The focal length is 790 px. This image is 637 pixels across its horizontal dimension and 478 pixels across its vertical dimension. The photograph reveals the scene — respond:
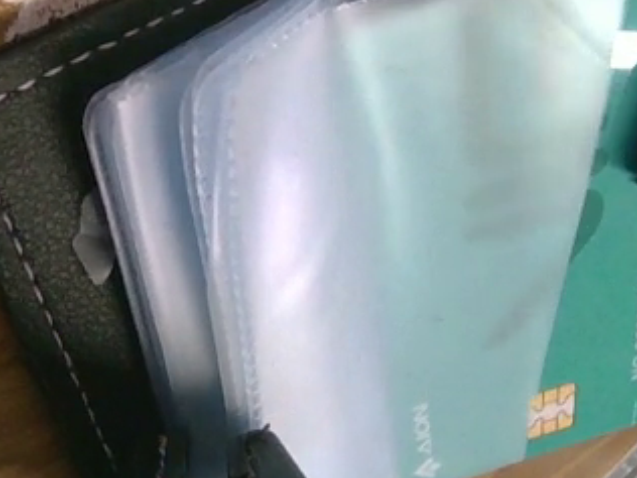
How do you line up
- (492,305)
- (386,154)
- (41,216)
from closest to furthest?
(41,216), (386,154), (492,305)

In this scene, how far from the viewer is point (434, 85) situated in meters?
0.09

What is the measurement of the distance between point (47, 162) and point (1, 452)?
0.03 m

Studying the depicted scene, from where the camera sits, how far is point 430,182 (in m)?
0.10

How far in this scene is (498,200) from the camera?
0.342 feet

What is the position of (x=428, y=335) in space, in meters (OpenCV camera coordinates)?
(0.015, 0.013, 0.112)

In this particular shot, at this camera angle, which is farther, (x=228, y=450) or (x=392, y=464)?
(x=392, y=464)

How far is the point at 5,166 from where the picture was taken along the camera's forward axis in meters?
0.07

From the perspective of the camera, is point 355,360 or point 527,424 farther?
point 527,424

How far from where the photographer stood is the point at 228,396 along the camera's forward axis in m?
0.09

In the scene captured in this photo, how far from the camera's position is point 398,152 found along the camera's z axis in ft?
0.31

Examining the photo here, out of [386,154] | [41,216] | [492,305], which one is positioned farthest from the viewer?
[492,305]

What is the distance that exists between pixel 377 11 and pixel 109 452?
5.8cm

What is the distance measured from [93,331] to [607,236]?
2.85 inches

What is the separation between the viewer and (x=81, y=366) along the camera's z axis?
0.08 m

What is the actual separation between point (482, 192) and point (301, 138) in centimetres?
3.0

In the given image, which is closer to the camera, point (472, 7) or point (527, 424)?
point (472, 7)

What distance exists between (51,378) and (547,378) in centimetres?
7.9

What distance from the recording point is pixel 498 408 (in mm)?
127

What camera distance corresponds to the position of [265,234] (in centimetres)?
8.3

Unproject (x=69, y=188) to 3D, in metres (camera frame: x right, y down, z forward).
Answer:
(-0.024, -0.005, 0.074)

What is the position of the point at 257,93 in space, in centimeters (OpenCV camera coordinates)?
(-0.6, -1.4, 7.6)

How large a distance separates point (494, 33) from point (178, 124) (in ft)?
0.13
